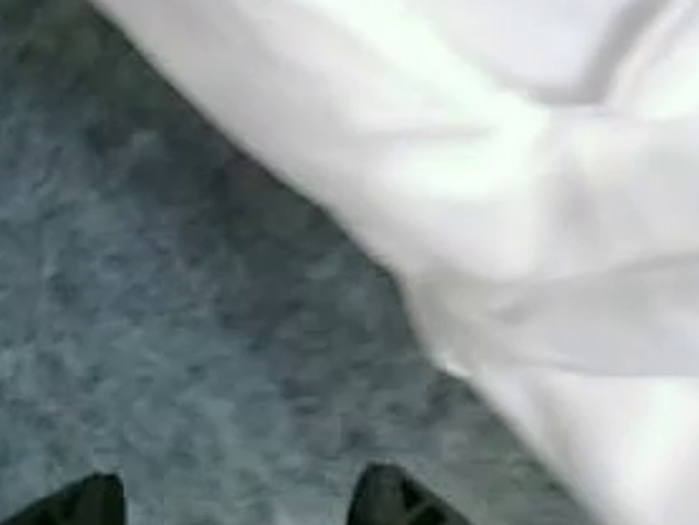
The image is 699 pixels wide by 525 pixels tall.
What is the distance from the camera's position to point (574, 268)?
6.74 inches

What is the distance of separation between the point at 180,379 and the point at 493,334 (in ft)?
0.151

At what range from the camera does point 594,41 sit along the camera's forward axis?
18.2 centimetres

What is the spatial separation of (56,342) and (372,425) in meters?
0.047

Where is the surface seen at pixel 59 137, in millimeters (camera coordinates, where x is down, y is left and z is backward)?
(-19, 43, -168)

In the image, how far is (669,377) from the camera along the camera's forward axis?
0.169 m

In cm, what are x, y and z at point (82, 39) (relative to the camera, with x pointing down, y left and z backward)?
(-3.4, 4.1, -17.3)

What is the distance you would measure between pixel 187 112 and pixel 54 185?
0.92 inches

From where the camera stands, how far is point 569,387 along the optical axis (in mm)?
169

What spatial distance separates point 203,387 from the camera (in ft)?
0.533

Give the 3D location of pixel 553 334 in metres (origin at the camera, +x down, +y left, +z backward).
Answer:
(0.010, -0.029, -0.170)

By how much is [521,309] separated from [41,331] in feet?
0.227

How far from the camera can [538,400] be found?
0.557 feet

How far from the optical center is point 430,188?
165 millimetres

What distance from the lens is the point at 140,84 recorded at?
0.567ft

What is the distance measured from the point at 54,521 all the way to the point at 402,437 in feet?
0.212

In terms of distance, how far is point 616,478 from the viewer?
6.59 inches
